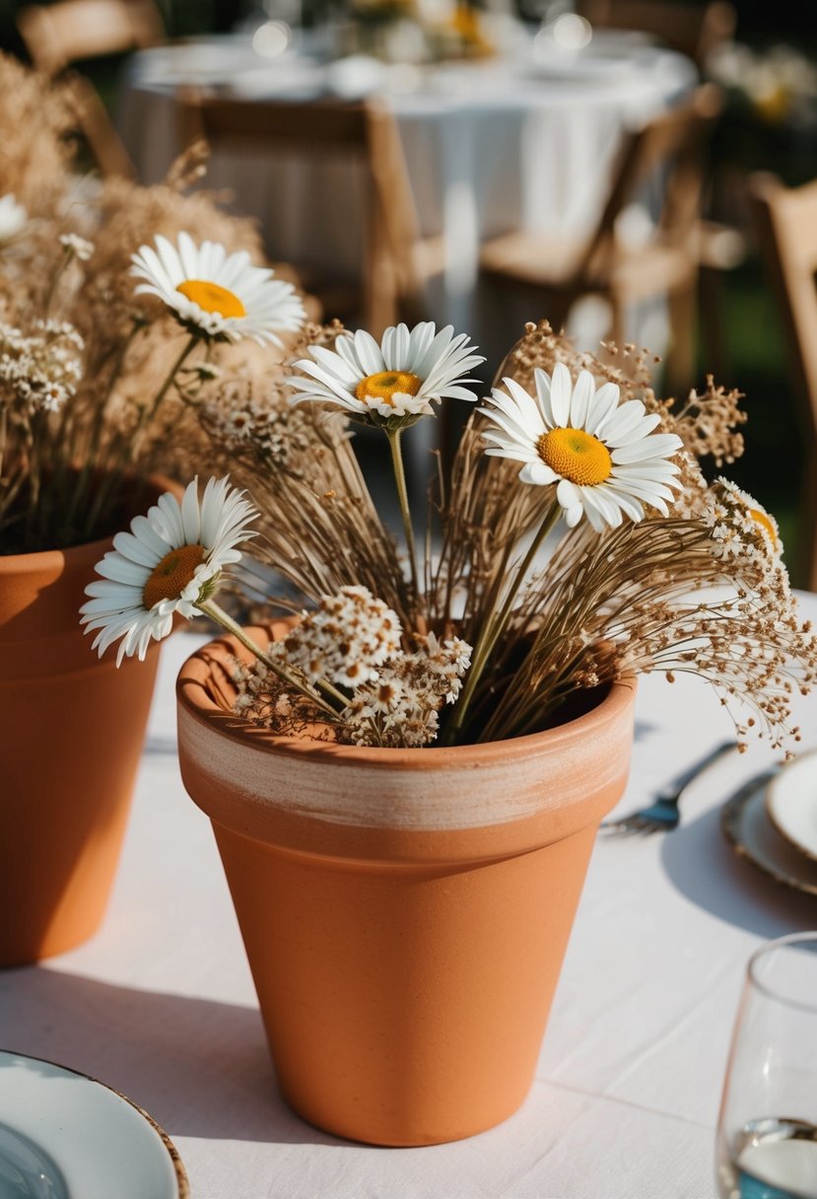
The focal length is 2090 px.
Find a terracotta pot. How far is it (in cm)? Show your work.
Location: (400, 900)
Edges: (282, 623), (472, 1131)
Size in pixels = sqrt((472 - 282)**2 + (1131 - 623)**2) = 542 px
Real size ~ 16.9 cm
Depth = focal length * real size / size in pixels = 2090 * 16.9 / 542 = 65.2 cm
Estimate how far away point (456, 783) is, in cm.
62.6
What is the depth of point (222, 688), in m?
0.683
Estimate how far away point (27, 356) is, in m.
0.726
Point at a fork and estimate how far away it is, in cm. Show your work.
Location: (666, 800)
Edges: (624, 834), (735, 742)
Size in pixels = sqrt((735 - 624)**2 + (834 - 742)**2) = 144 px
Real size ~ 5.8 cm
Depth = focal length * real size / size in pixels = 2090 * 5.8 / 144 = 84.2 cm
